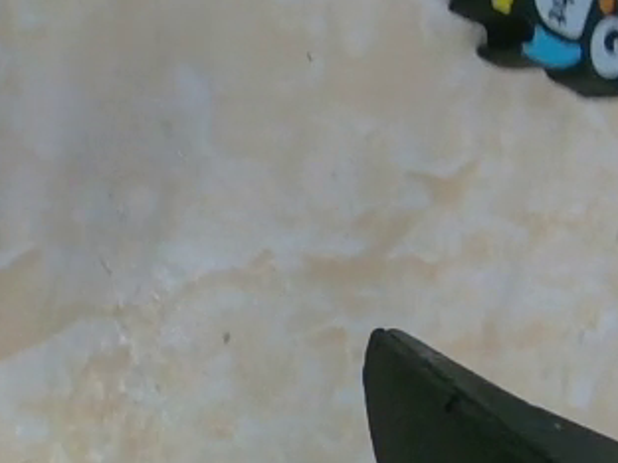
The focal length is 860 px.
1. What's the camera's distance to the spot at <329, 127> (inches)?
10.5 inches
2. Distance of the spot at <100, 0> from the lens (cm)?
22.2 centimeters
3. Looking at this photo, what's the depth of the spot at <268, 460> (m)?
0.268 meters
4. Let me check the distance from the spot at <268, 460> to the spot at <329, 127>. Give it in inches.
4.1 inches
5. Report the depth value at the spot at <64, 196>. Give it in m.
0.223 meters
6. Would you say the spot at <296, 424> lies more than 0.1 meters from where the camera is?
Yep
